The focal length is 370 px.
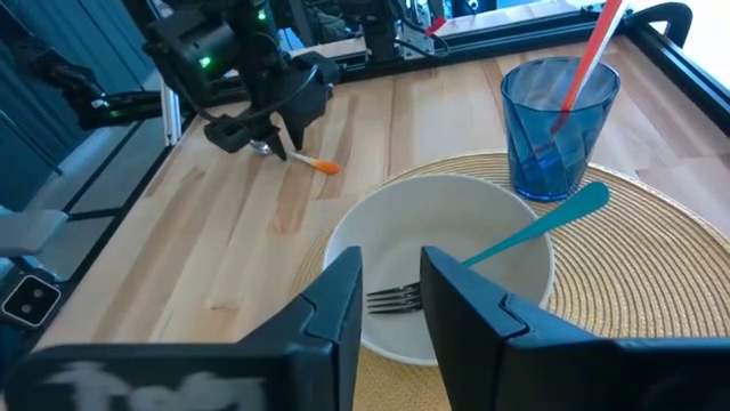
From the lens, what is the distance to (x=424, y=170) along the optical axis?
0.439 metres

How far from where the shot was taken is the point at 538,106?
348 mm

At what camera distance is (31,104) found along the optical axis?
236.3cm

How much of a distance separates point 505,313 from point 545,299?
0.192 meters

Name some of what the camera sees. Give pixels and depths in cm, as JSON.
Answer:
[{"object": "red straw", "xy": [593, 47], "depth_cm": 20.3}, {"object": "teal-handled fork", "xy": [536, 230], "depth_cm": 26.8}]

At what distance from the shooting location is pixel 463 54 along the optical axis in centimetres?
59.0

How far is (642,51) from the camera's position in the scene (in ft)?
1.660

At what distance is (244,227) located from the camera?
442 millimetres

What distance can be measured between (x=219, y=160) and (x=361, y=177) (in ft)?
0.786

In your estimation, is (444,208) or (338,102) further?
(338,102)

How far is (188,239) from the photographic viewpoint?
45.1cm

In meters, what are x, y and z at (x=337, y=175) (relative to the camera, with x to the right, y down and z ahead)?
(-0.032, -0.036, 0.473)

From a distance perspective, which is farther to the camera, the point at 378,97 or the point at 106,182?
the point at 106,182

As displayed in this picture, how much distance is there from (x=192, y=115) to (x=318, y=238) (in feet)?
1.436

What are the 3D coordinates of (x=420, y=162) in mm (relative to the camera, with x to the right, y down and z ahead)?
(70, -50, 453)

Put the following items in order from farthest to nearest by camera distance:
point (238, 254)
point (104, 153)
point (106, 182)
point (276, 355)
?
point (104, 153), point (106, 182), point (238, 254), point (276, 355)

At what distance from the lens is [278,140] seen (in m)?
0.479

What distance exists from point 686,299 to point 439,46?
485 mm
